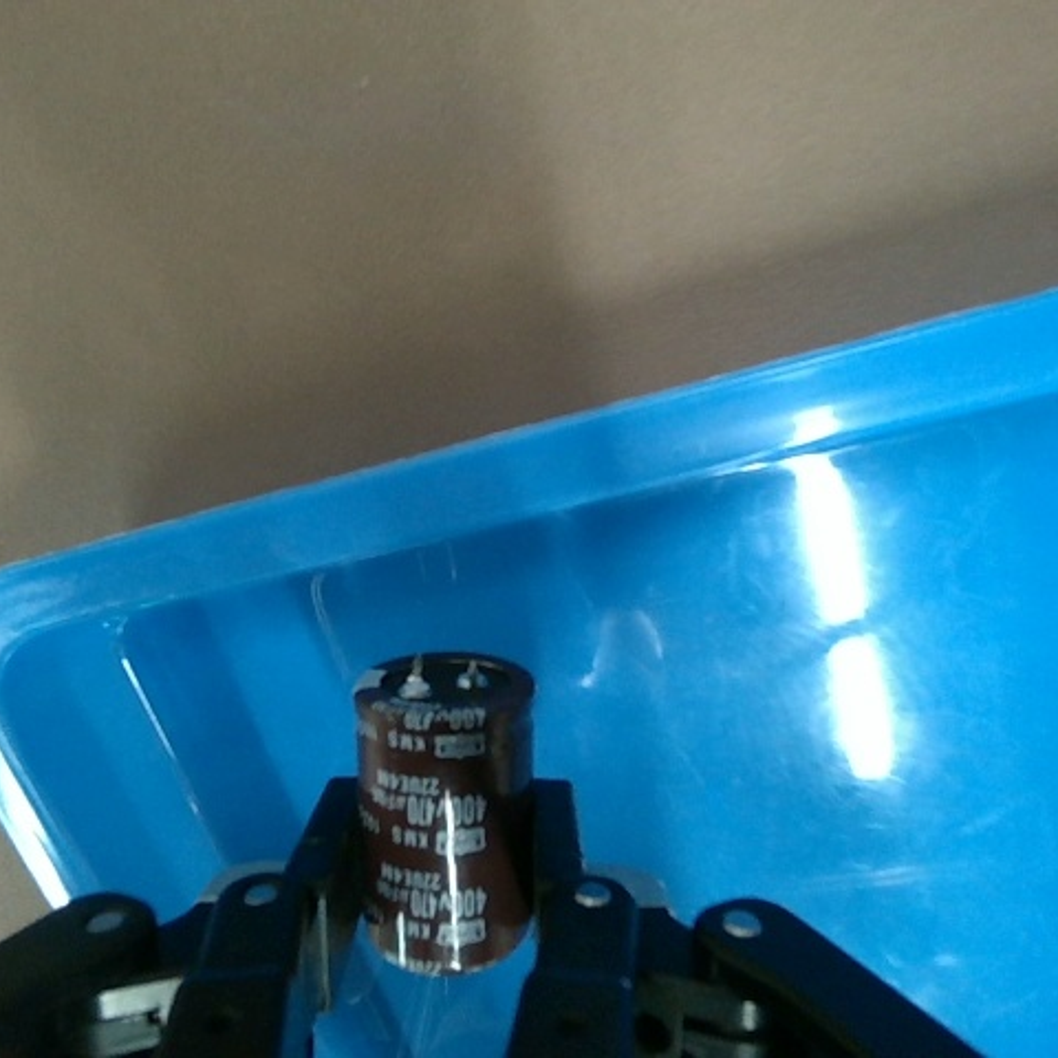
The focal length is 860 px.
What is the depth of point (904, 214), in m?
0.140
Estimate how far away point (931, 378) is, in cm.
11.5
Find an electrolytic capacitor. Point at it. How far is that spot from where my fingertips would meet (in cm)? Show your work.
Where the fingertips would meet: pixel (447, 861), depth ≈ 16.4 cm
Electrolytic capacitor: pixel (439, 805), depth ≈ 12.9 cm
Forward = object depth − fingertip depth = 12.9 − 16.4 = -3.5 cm
Right of the fingertips ≈ 0.1 cm
Down from the fingertips ≈ -2.2 cm
Total distance = √(forward² + right² + down²) = √((-3.5)² + 0.1² + (-2.2)²) = 4.1 cm
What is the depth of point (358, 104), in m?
0.145
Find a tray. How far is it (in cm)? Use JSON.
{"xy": [781, 574], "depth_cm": 16.4}
